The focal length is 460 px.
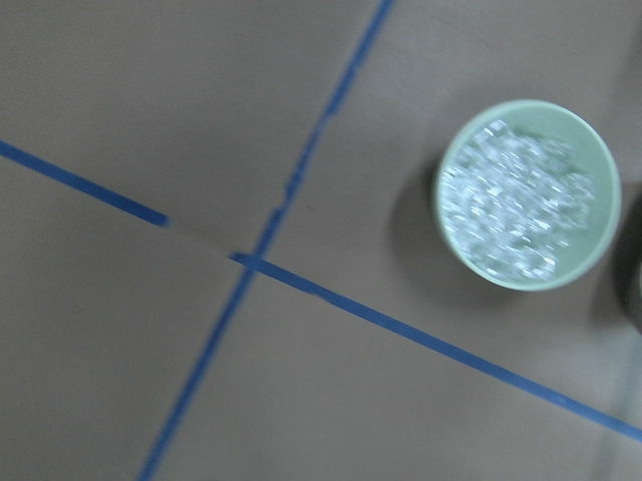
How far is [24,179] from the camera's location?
33.8 centimetres

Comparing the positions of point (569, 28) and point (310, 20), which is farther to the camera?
point (569, 28)

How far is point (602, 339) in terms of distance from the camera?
0.391 m

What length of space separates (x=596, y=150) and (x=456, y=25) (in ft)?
0.490

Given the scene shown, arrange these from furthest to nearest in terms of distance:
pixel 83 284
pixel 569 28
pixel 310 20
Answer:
pixel 569 28, pixel 310 20, pixel 83 284

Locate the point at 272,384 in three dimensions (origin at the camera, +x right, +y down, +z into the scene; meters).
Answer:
(-0.038, 0.112, 0.357)

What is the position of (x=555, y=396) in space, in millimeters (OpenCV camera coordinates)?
(194, 131, 385)

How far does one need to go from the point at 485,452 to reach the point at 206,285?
0.858 feet

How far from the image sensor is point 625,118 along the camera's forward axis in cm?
39.6

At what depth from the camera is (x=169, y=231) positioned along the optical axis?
0.350 metres

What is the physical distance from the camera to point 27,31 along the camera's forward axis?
0.339 metres

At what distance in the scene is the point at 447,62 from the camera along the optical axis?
0.379 meters

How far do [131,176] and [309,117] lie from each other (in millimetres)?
142

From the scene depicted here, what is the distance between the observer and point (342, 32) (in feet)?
1.210

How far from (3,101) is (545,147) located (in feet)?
1.322

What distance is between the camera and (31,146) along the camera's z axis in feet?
1.112

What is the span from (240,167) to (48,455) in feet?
0.834

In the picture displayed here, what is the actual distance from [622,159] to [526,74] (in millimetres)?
111

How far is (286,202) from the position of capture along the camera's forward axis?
1.183 ft

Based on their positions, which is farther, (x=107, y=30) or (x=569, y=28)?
(x=569, y=28)

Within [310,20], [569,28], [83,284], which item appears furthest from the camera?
[569,28]

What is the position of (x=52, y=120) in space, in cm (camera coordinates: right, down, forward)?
(-19.9, -8.7, 34.1)

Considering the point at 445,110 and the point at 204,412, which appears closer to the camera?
the point at 204,412
